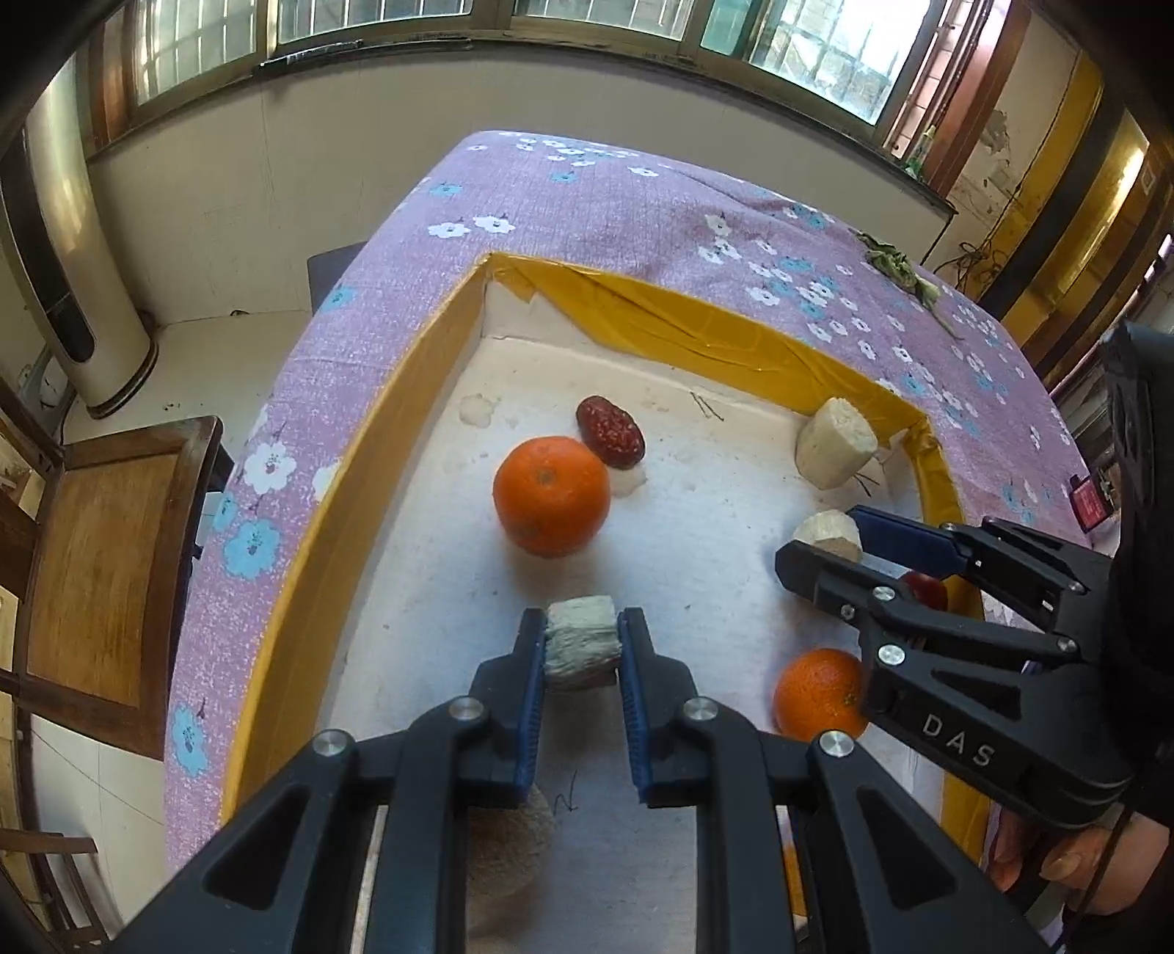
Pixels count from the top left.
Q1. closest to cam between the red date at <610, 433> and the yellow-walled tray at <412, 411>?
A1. The yellow-walled tray

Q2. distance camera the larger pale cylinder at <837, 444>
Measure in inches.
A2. 6.5in

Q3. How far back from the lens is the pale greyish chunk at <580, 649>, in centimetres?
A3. 10.5cm

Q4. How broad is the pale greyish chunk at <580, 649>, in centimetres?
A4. 1.8cm

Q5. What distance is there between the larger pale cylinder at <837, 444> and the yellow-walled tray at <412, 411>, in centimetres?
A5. 16.2cm

